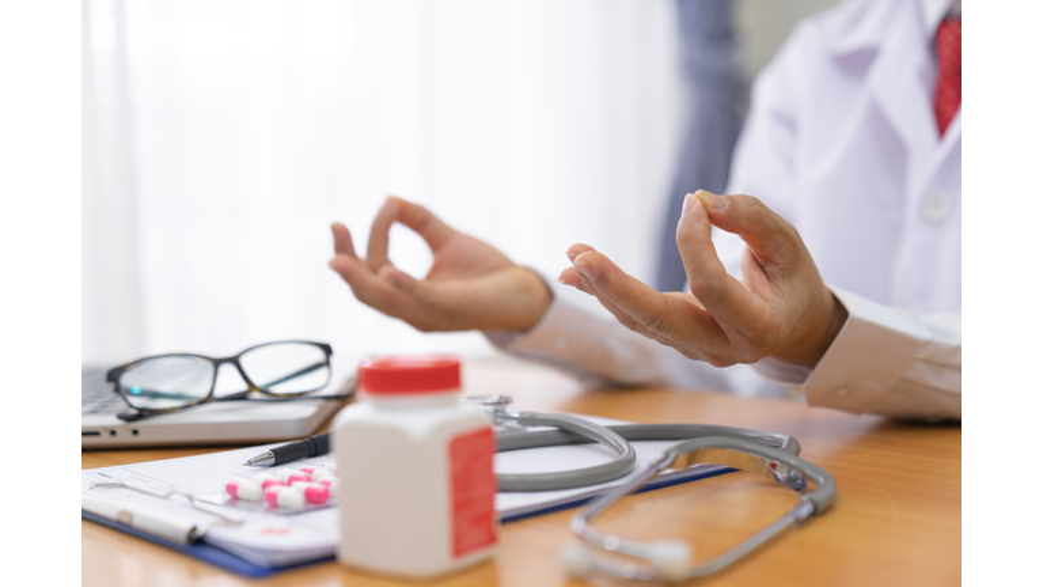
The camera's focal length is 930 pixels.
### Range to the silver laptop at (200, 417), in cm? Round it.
62

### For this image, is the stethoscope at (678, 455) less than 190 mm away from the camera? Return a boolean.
false

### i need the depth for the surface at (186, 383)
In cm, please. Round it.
67

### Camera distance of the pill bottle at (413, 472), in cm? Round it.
35

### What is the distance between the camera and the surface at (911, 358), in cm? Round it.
69

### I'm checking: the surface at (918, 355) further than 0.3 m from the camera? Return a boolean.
true

